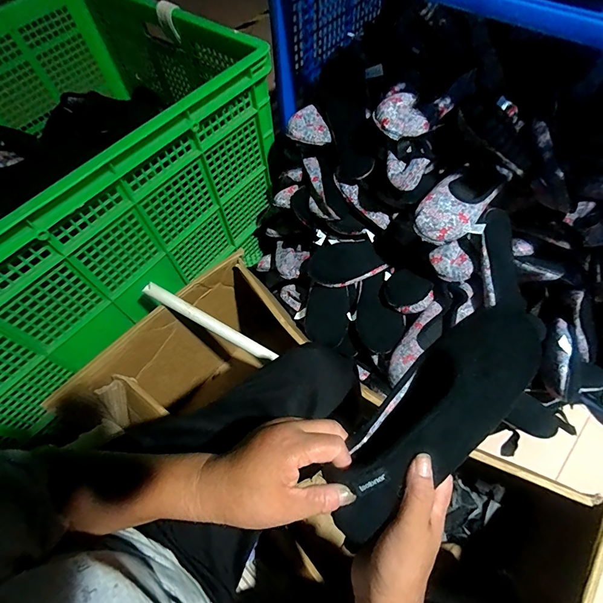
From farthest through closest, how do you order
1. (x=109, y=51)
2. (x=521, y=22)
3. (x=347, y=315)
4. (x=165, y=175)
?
1. (x=109, y=51)
2. (x=347, y=315)
3. (x=165, y=175)
4. (x=521, y=22)

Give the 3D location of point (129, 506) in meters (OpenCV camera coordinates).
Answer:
(-0.144, 0.171, 0.298)

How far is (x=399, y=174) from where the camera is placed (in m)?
0.622

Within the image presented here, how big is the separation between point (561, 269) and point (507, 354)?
483mm

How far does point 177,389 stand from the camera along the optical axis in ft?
2.713

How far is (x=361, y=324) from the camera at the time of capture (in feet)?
2.386

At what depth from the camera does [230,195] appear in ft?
2.662

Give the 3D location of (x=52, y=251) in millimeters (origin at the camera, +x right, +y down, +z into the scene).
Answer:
(-382, -77, 548)

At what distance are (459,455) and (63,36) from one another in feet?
4.180

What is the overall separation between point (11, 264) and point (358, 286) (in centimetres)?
59.4

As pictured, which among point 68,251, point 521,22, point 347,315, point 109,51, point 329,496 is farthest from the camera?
point 109,51

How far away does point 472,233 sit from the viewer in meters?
0.651

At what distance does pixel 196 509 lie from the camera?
288 mm

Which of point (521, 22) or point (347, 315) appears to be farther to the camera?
point (347, 315)

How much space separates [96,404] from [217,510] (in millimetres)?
509

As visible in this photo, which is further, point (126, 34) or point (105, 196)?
point (126, 34)

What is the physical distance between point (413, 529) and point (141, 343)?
56.7cm

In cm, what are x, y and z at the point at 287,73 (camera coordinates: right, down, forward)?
(-2.8, -47.3, 74.0)

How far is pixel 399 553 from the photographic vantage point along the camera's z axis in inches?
10.75

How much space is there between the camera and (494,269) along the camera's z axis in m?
0.652

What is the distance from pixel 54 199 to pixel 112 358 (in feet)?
0.936

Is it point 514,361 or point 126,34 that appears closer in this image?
point 514,361

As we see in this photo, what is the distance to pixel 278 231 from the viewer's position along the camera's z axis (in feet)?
3.015
